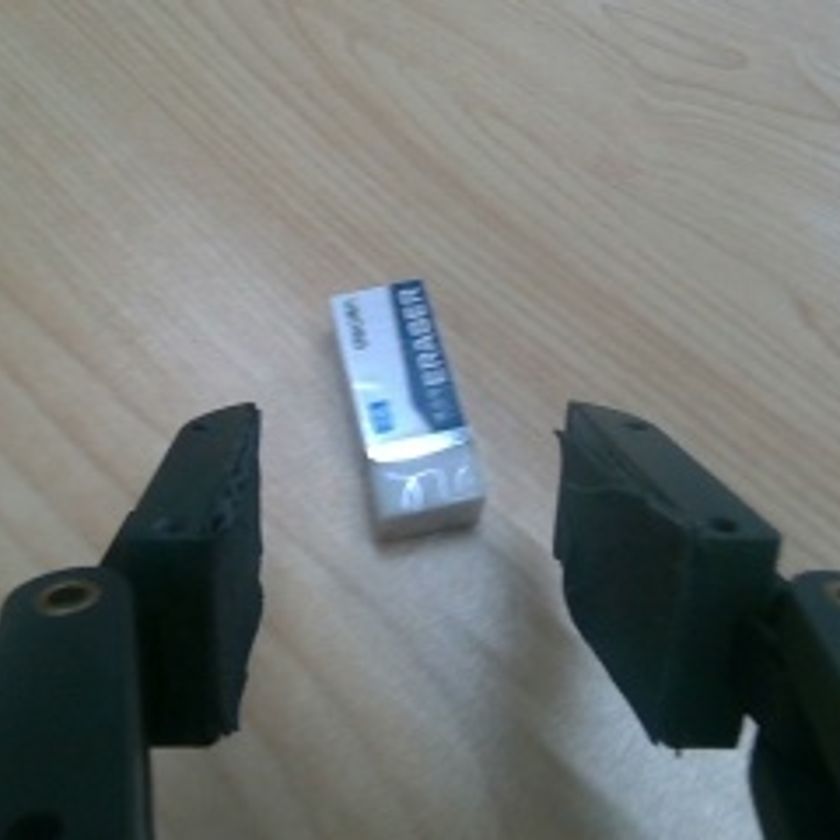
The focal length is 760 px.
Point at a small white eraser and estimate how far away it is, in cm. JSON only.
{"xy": [407, 407], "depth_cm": 12.6}
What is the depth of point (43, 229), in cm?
16.2
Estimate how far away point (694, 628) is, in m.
0.071
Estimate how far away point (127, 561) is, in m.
0.070
